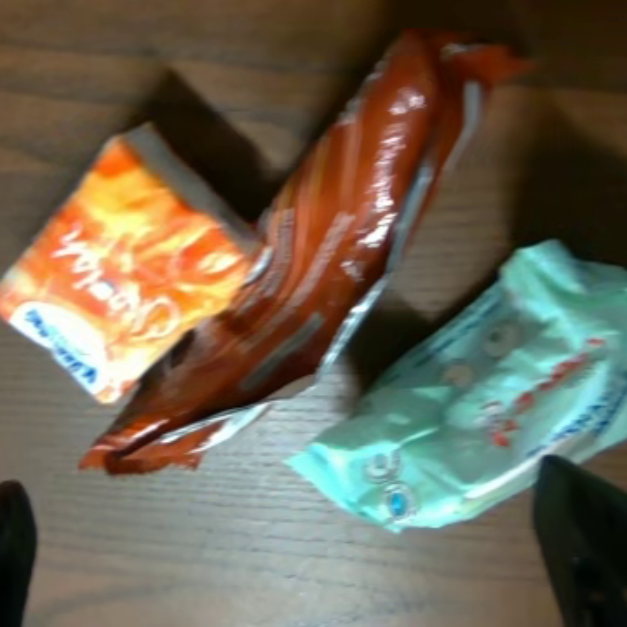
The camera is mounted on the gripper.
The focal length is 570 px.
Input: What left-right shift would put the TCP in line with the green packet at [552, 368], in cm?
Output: Should be 7.2 cm right.
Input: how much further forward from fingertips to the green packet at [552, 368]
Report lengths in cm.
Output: About 5.1 cm, forward only.
